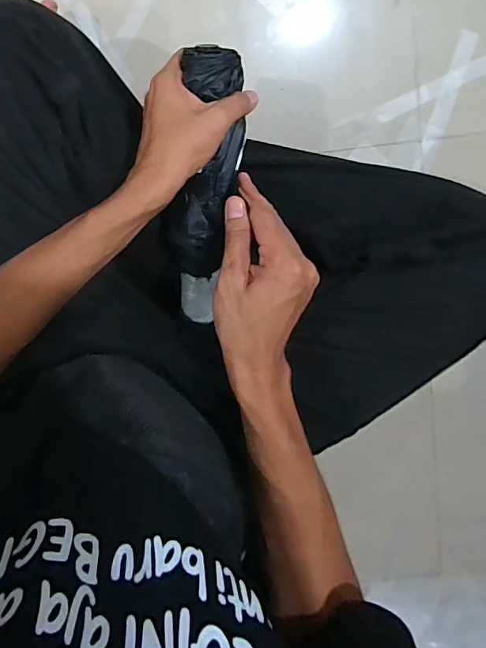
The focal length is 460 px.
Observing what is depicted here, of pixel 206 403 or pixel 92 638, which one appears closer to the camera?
pixel 92 638

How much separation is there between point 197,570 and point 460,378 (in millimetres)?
513

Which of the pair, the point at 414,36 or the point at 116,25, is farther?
the point at 414,36

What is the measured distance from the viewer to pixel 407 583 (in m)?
0.83

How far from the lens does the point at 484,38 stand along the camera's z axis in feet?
1.74

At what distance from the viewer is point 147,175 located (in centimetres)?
32.6

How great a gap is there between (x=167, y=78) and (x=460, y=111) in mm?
396

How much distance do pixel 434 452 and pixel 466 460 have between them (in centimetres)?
4.5

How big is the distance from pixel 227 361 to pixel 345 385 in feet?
0.58

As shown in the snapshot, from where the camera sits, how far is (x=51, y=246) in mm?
324

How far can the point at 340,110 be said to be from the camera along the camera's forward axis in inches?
21.32

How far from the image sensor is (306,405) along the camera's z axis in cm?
51.2

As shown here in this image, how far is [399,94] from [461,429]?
1.473 feet

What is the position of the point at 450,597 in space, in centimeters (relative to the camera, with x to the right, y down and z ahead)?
(26.7, 34.9, 83.8)

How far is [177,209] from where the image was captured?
0.40 meters

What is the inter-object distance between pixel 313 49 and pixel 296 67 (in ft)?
0.10

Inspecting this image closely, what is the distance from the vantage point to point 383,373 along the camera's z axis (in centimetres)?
50.6

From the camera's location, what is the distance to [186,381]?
45.6 centimetres

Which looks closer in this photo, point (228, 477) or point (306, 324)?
point (228, 477)

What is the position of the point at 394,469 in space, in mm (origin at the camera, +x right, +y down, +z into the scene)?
(195, 177, 770)

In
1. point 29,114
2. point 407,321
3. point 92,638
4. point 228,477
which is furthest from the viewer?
point 407,321

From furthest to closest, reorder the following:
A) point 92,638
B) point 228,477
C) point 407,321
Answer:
point 407,321 > point 228,477 > point 92,638

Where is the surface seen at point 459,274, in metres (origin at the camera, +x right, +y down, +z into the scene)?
(0.189, -0.056, 0.466)
